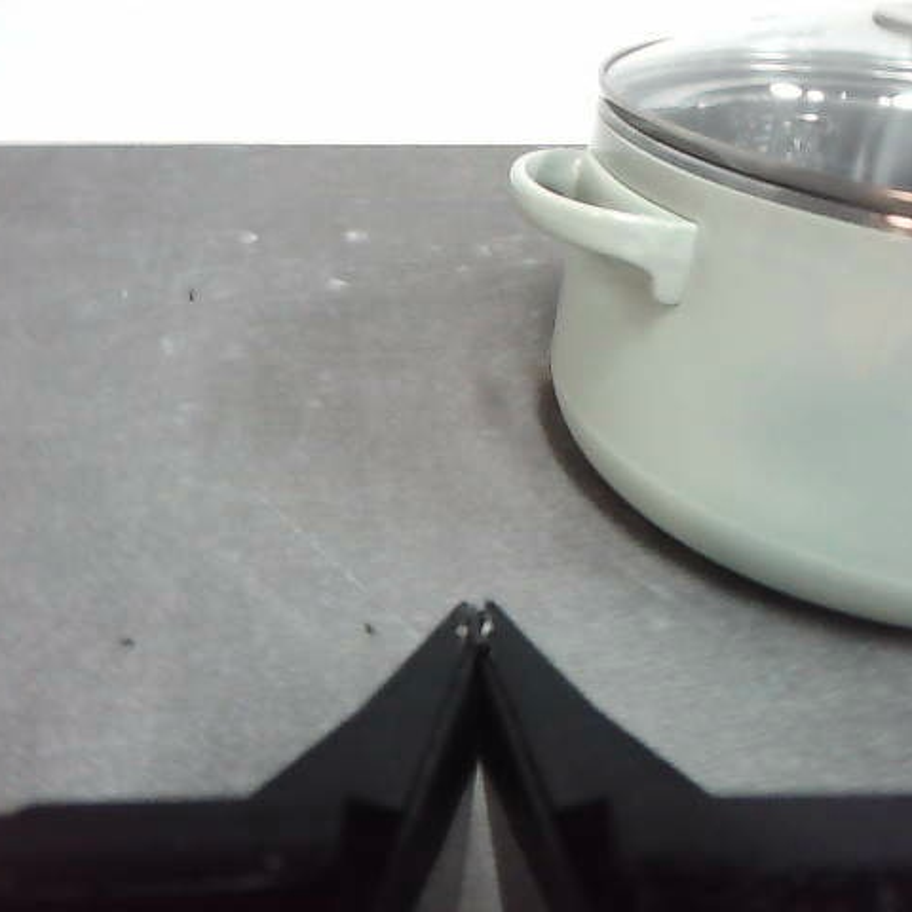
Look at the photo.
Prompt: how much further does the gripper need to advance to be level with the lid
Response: 0.298 metres

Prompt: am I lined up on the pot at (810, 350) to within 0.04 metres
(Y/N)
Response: N

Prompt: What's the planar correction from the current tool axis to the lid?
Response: 0.192 metres right and 0.082 metres up

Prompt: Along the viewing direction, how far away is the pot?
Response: 0.230 metres

